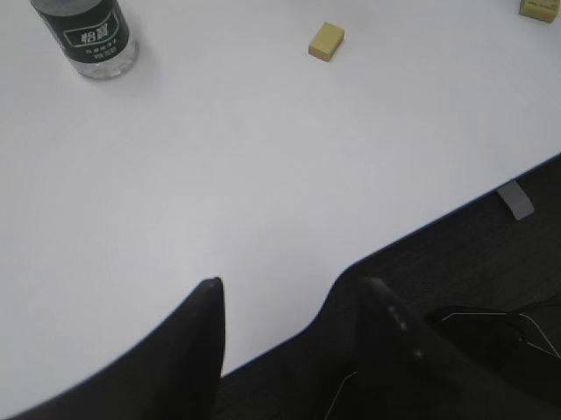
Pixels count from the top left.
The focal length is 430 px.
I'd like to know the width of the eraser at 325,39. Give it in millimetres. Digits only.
23
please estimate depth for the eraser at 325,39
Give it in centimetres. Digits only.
38.5
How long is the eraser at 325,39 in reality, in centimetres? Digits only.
3.4
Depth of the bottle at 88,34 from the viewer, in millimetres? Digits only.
325
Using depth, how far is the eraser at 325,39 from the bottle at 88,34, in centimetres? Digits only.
19.4
